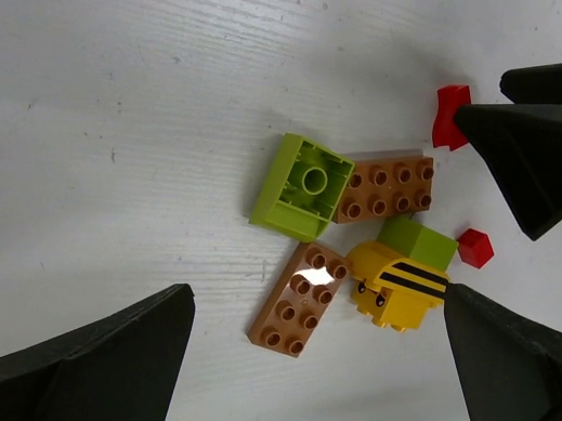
Question: A guess about which side of the green brick @ column 416, row 239 the lime brick @ column 301, row 185 is on turned out correct. Which side was guessed, right or left?
Answer: left

Question: Which side of the lime brick @ column 301, row 185 needs a block so the green brick @ column 416, row 239 can't slide sideways into it, left or right, from the camera's view?
Answer: right

Question: With columns numbered from the right edge, is the column shift that would bring the brown plate @ column 390, row 187 to the centre negative or positive?
Answer: positive

